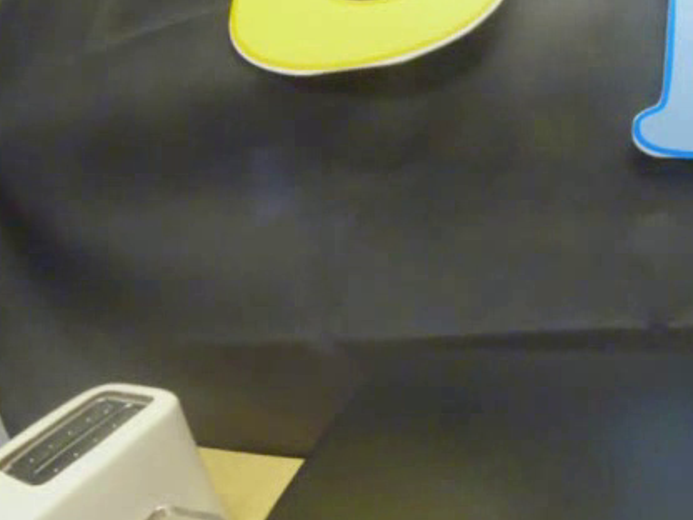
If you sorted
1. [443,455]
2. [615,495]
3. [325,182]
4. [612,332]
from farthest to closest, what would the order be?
[325,182]
[612,332]
[443,455]
[615,495]

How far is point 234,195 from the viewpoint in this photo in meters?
0.517

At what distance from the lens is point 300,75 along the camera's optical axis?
0.466 m

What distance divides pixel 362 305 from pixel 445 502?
0.990 feet

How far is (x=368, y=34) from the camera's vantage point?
1.458ft

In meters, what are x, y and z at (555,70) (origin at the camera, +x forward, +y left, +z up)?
(0.403, -0.158, 0.186)

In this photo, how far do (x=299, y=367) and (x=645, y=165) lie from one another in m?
0.395

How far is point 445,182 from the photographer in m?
0.446

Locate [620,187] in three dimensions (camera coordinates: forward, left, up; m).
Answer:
(0.398, -0.221, 0.074)

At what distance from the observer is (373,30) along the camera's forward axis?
0.443 m

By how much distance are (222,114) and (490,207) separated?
0.283 meters

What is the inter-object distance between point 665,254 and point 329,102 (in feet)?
1.095

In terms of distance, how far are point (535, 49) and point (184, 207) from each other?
0.371 m

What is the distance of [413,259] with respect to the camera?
46.9 cm

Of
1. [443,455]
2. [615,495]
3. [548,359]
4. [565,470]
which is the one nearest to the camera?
[615,495]

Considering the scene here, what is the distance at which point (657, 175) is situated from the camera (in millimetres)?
386

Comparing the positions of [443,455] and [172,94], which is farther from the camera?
[172,94]

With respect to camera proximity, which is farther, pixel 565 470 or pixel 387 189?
pixel 387 189

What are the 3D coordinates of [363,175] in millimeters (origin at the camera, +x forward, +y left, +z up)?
(468, -12, 82)

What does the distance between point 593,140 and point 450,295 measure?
196 mm

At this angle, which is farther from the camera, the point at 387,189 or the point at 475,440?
the point at 387,189

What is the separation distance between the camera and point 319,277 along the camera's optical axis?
19.84 inches

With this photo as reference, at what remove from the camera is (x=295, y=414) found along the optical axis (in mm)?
569
